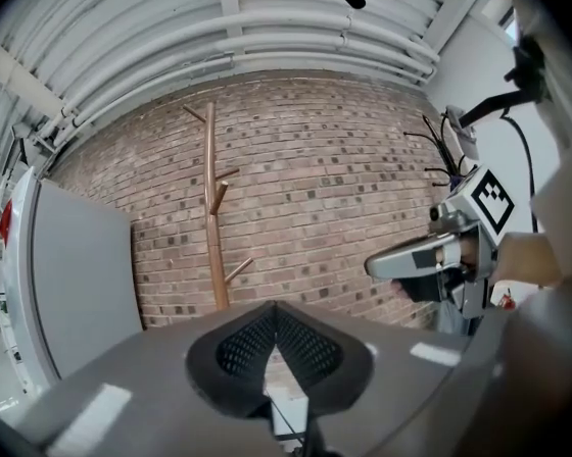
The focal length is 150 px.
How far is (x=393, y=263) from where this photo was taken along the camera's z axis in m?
0.144

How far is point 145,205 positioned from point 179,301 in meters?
0.552

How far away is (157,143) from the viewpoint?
714 millimetres

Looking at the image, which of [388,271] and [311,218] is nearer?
[388,271]

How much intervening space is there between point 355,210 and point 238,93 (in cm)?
106.2

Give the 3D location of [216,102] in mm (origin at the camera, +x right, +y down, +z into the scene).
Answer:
(-451, -838, 786)

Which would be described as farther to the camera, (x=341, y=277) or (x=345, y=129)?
(x=345, y=129)

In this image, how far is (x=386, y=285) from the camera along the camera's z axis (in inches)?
27.40

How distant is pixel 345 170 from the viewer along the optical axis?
0.768 m

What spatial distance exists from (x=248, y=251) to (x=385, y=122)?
124.5 cm

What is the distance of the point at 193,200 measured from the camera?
0.683m

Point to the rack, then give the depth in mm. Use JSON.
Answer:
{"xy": [212, 212], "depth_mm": 346}

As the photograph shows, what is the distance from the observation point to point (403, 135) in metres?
0.869

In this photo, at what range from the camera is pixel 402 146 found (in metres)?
0.848

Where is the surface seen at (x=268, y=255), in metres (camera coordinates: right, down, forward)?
(-0.079, 0.121, 0.674)

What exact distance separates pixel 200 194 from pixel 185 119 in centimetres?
58.0

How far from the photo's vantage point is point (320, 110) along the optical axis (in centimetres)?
82.6
